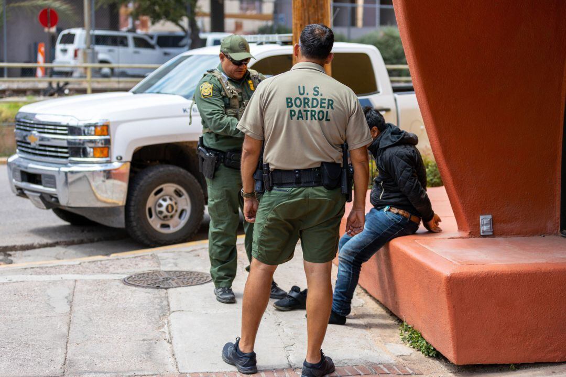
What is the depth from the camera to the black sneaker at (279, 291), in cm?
535.2
